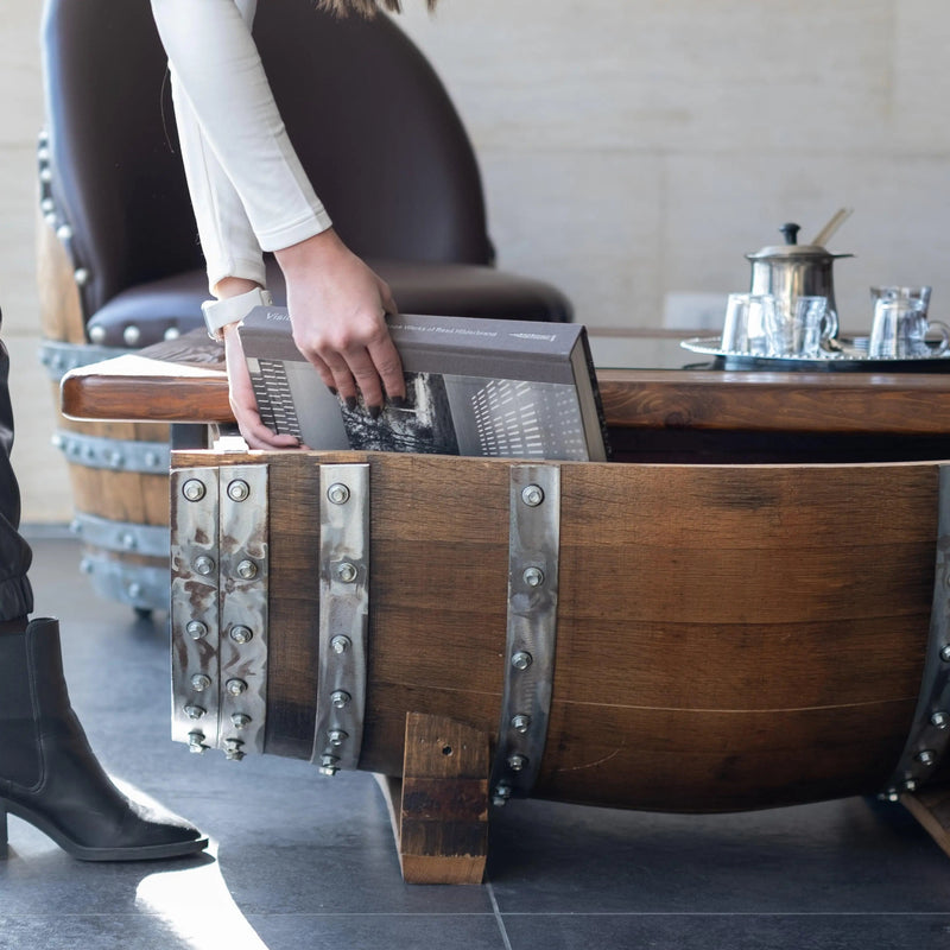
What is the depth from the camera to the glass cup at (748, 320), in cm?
294.4
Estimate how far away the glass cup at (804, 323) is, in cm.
292.2
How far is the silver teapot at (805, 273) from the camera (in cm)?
309.1
